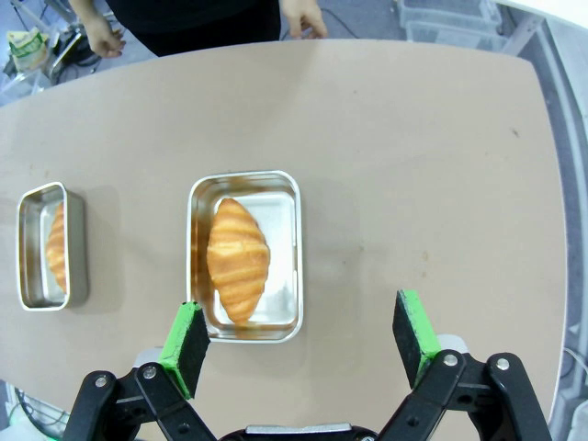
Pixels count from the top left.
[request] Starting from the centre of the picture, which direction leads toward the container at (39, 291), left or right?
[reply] left
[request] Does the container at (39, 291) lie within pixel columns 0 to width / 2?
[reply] yes
